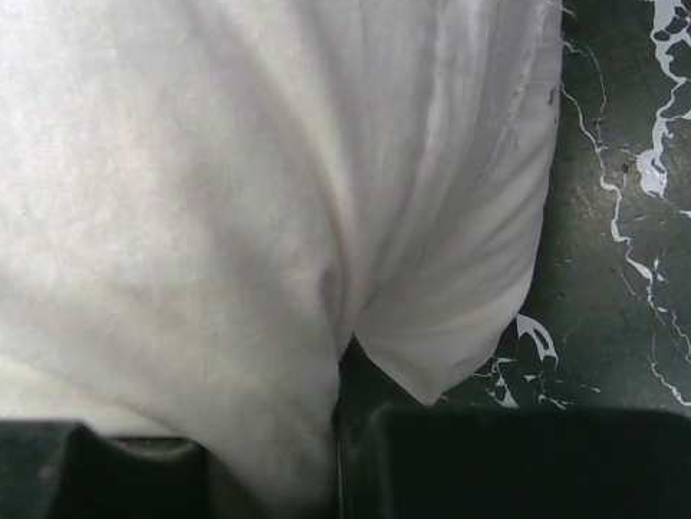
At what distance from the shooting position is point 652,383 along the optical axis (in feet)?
0.82

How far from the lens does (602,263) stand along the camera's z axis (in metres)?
0.26

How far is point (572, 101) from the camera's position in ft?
0.87

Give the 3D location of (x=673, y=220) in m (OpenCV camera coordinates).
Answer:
(0.142, -0.017, 0.249)

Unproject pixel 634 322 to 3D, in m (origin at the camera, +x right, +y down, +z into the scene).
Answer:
(0.128, 0.028, 0.254)

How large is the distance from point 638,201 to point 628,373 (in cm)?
7.6

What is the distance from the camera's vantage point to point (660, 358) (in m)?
0.25

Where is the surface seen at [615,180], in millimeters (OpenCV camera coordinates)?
(122, -36, 258)

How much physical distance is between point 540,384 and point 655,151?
11.6 centimetres

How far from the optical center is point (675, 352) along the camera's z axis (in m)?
0.25

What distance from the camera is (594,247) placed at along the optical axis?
0.855ft

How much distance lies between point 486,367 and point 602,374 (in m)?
0.05

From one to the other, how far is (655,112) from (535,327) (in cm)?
10.9

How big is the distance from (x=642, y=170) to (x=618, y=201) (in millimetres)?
17

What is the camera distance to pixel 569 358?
263mm

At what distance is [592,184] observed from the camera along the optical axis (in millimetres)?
262

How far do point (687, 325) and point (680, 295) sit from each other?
13mm

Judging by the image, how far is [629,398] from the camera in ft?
0.83
